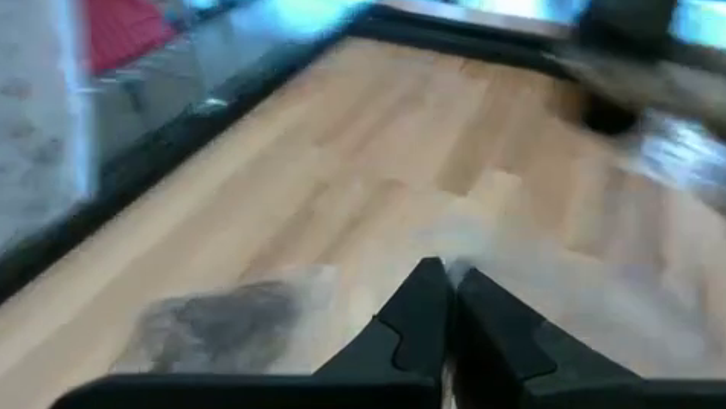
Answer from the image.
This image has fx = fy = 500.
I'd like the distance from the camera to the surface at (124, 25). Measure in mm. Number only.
1552
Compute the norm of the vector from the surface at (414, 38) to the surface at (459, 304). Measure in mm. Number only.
660
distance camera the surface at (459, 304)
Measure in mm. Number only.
82
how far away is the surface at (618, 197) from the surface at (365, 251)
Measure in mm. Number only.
238
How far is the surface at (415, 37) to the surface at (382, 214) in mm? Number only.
355
